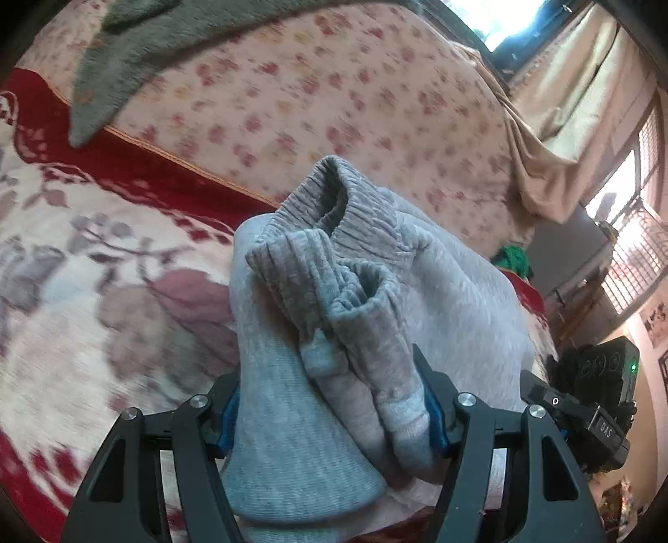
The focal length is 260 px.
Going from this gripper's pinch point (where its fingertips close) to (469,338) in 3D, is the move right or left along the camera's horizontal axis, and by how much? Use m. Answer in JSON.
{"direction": "right", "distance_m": 0.069}

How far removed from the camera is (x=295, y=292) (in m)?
0.086

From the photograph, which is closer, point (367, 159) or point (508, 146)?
point (367, 159)

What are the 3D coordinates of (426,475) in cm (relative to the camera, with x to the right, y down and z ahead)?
(3.6, 7.4, 7.2)

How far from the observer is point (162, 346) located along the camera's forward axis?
16.5cm

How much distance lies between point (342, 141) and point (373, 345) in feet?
1.353

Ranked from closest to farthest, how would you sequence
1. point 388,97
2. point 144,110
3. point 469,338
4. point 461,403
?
point 461,403
point 469,338
point 144,110
point 388,97

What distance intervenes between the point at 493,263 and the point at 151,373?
2.658 ft

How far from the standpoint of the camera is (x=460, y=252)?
0.159m

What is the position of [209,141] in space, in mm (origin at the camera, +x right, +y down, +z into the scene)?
(-187, -212, 318)

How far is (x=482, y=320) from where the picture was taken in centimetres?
11.4

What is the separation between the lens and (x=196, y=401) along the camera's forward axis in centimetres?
7.5

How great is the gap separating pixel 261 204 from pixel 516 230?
746 millimetres

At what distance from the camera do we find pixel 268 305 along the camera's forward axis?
95mm

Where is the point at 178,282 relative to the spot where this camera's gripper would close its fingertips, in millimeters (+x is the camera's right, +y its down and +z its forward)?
(-145, -33, 83)

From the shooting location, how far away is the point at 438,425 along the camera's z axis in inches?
2.73

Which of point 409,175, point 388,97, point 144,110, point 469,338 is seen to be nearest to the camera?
point 469,338

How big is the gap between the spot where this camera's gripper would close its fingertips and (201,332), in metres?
0.129

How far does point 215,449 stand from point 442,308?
11.3 cm

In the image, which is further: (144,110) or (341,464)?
(144,110)

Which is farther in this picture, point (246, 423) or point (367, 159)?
point (367, 159)

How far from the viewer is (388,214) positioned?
119 millimetres

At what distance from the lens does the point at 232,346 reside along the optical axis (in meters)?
0.206

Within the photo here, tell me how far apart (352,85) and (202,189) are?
1.018 feet

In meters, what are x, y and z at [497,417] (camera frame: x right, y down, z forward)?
(0.057, 0.047, 0.065)

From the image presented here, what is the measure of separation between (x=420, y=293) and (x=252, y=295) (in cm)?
7.8

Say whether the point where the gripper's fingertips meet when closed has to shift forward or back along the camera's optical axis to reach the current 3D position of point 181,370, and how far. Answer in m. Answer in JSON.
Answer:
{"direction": "forward", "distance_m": 0.033}
